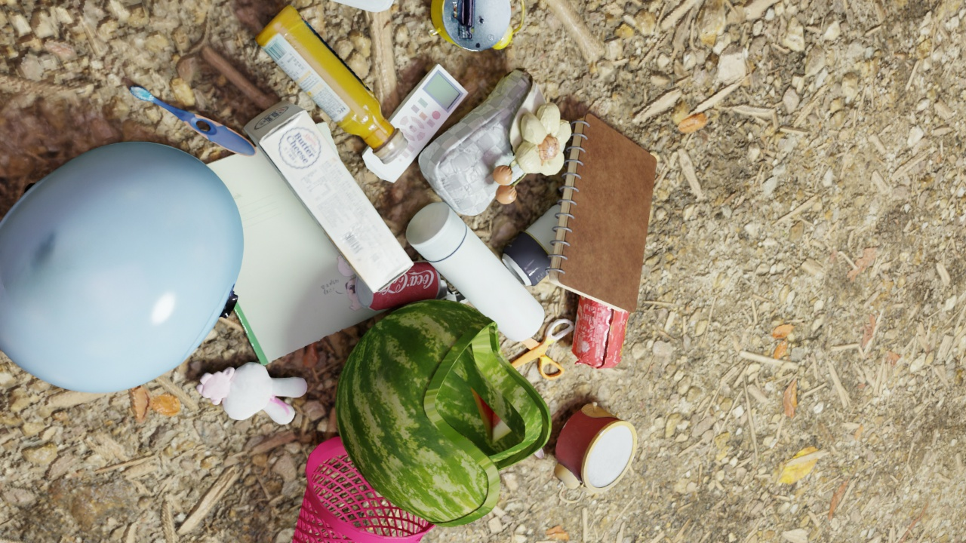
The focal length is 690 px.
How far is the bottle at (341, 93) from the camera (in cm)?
74.2
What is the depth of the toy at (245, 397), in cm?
84.1
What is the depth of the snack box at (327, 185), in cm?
75.3
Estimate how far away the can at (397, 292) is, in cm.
85.1
